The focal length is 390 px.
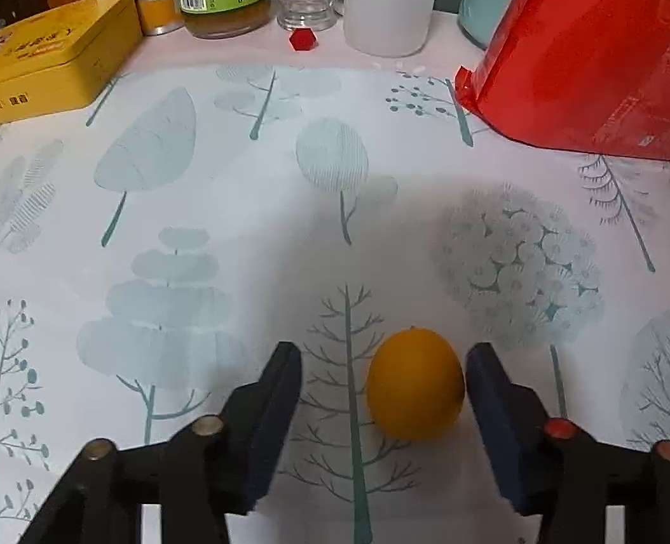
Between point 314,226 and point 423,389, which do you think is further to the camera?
point 314,226

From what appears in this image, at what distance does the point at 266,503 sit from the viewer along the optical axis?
115mm

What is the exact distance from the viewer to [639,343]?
0.143m

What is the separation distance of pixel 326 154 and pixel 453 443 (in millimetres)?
144

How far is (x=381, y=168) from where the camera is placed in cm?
18.7

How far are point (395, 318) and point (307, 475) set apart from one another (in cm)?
6.8

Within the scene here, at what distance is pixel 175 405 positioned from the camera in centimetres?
13.0

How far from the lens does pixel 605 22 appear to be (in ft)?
0.370

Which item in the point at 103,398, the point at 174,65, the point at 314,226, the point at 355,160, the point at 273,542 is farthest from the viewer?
the point at 174,65

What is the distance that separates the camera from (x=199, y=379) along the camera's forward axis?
13.5 cm

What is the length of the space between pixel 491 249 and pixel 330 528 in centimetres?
13.3

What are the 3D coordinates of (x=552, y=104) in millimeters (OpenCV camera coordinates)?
(112, -88, 167)

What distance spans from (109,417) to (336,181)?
144mm

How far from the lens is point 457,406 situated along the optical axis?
0.367 ft

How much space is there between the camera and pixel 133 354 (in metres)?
0.138

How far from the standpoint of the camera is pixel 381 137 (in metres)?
0.198

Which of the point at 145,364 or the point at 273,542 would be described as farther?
the point at 145,364

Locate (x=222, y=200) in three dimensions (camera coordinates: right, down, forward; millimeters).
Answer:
(-53, -32, 174)

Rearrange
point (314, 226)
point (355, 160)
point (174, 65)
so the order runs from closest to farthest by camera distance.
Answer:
point (314, 226)
point (355, 160)
point (174, 65)

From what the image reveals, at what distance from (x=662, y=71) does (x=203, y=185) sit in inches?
9.56

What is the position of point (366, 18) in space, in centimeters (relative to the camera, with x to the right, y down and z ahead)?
(1.7, -16.8, 22.0)

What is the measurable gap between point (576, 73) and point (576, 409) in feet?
0.510

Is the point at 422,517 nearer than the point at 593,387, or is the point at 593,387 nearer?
the point at 422,517
